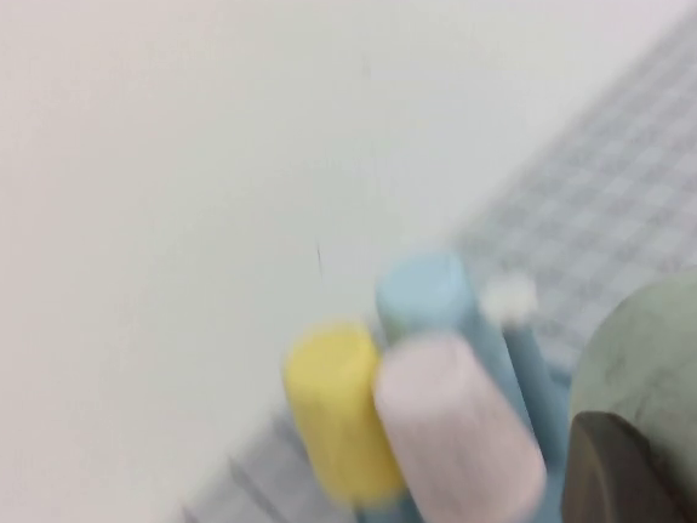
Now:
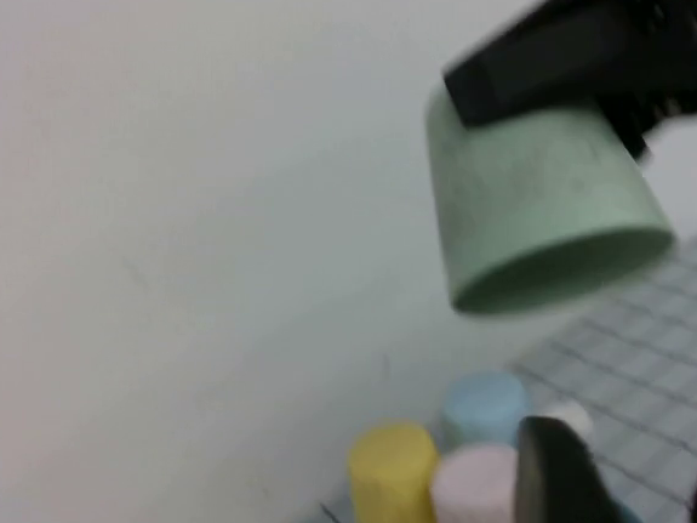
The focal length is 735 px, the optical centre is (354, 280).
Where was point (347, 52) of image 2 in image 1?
out of view
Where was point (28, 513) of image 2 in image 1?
out of view
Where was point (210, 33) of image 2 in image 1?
out of view
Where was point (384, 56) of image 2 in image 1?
out of view
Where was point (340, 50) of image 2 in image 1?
out of view
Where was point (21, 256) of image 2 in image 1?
out of view
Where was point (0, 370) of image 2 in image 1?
out of view
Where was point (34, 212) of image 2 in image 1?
out of view
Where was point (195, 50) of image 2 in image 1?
out of view
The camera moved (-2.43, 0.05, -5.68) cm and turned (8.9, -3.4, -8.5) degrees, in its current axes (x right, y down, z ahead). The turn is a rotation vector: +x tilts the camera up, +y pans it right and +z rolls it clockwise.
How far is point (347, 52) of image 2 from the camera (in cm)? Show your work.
In image 1: out of view, so can't triangulate
Depth ≈ 50.6 cm
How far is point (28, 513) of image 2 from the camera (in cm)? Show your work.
In image 1: out of view, so can't triangulate
Depth ≈ 47.4 cm
